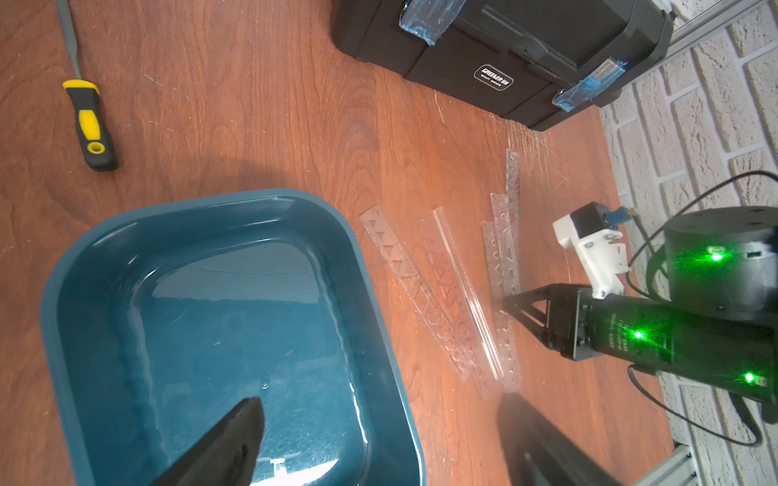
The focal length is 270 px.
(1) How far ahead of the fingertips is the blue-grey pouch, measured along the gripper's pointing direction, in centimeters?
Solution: I can't tell, because I don't see any blue-grey pouch.
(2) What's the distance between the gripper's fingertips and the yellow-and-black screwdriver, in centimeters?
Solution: The gap is 25.6cm.
